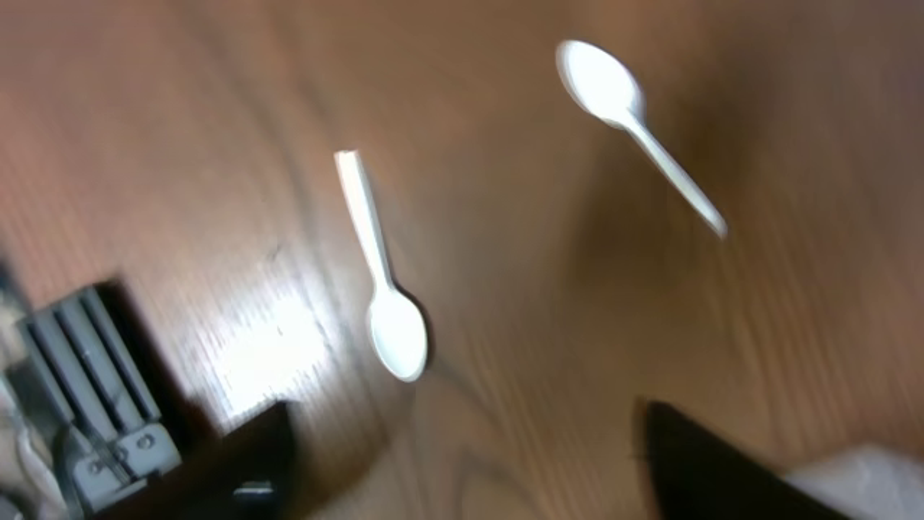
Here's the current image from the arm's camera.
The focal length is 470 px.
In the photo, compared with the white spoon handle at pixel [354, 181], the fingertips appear lower.
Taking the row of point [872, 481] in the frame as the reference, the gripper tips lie above it.
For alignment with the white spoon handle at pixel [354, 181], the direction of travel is left.
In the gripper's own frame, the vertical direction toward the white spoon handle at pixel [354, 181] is down.
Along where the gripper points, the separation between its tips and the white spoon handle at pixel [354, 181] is 26 cm.
